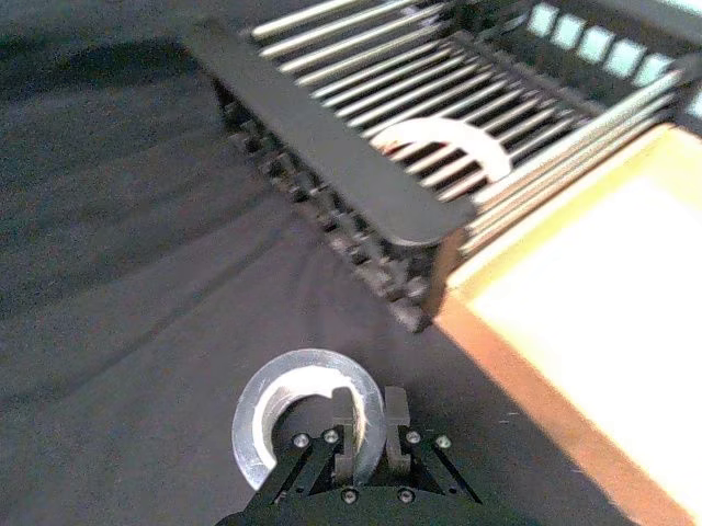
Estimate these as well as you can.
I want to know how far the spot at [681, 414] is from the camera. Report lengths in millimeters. 206
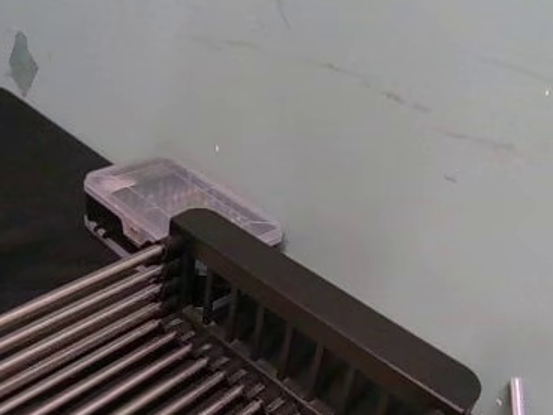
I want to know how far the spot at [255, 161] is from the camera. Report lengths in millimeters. 484
